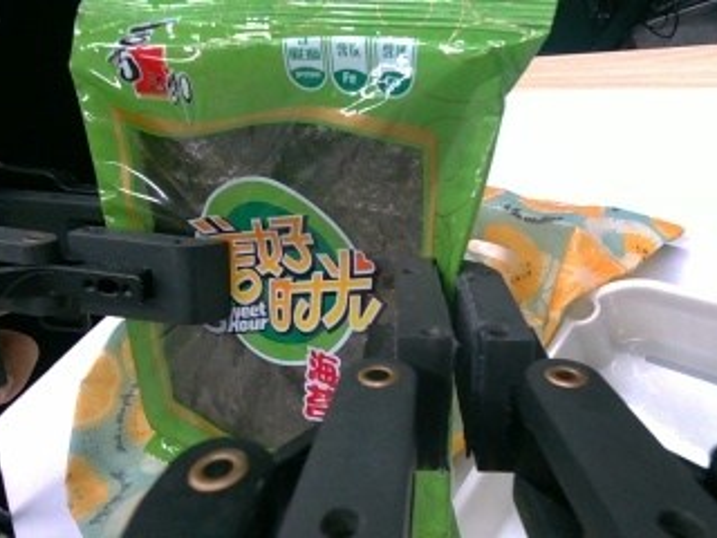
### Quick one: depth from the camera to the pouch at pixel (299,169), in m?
0.117

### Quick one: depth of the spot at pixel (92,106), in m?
0.130

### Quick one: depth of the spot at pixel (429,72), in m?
0.095

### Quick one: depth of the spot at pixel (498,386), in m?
0.073

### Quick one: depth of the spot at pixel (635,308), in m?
0.203

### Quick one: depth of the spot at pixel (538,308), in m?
0.213

